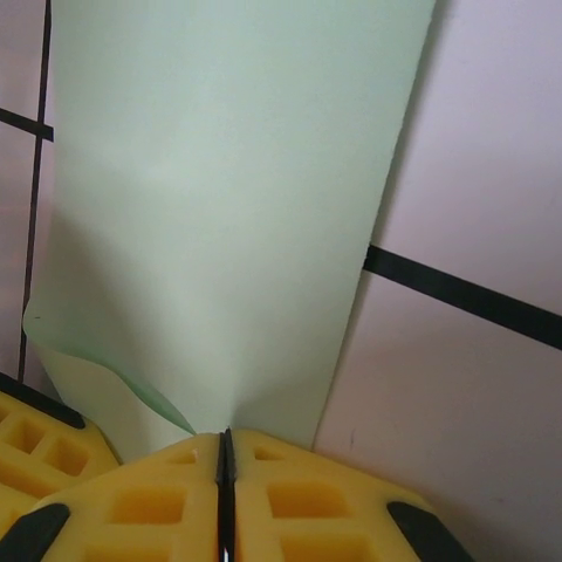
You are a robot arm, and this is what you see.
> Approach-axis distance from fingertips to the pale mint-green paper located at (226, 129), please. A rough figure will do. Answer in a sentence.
For the fingertips to be even with the pale mint-green paper located at (226, 129), the arm must advance 1 in.
